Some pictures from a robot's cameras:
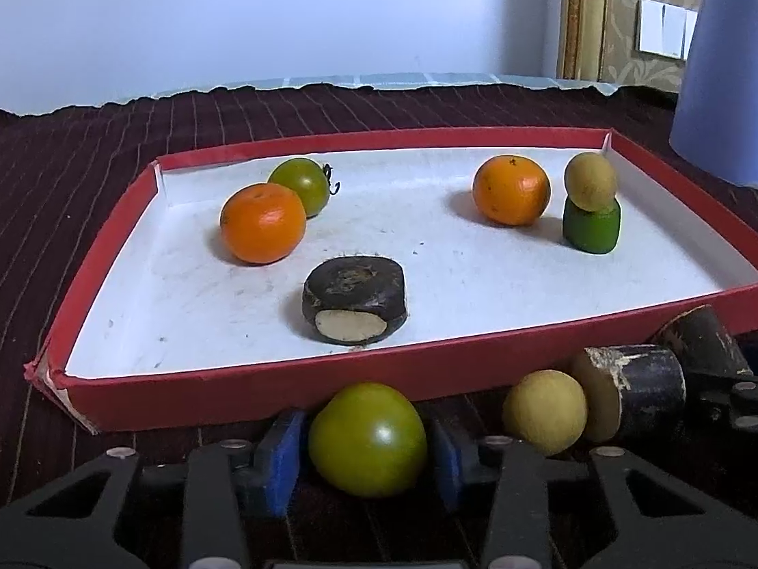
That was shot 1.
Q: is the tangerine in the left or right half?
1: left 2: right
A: 1
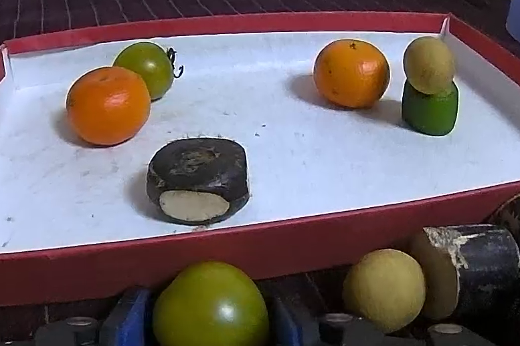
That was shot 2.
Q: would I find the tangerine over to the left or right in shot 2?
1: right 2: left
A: 2
